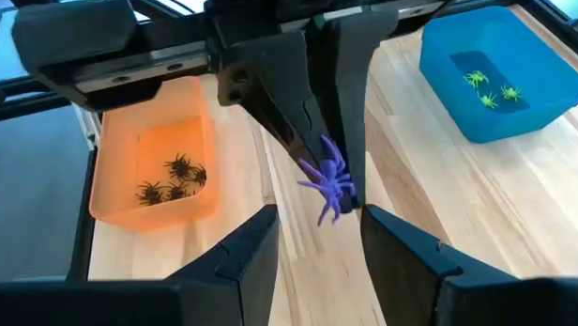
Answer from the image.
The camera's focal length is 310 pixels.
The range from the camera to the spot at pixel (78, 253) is 37 centimetres.
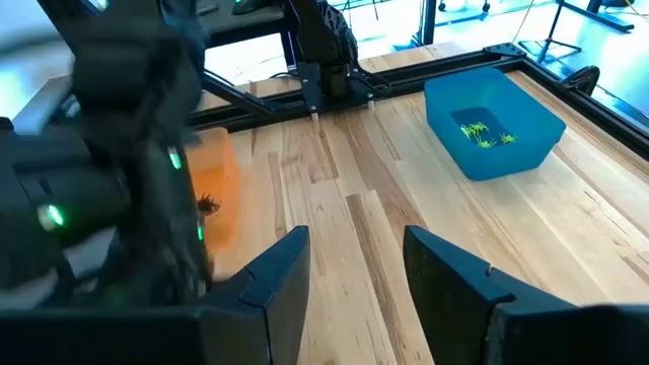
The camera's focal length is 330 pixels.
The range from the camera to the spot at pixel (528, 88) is 60 centimetres.
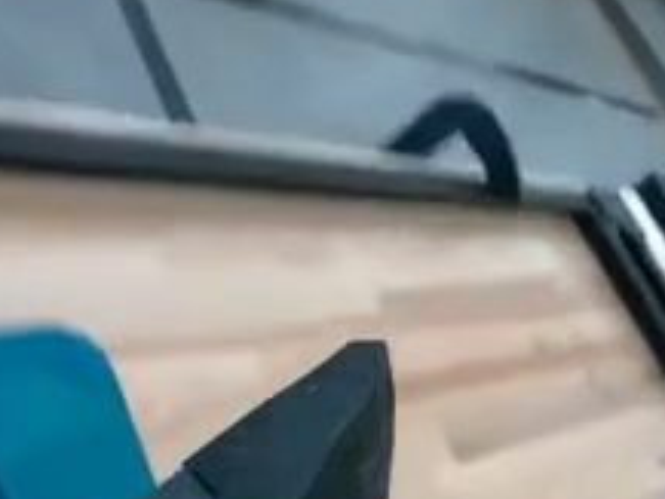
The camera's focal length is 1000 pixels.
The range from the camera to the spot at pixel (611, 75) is 456 centimetres.
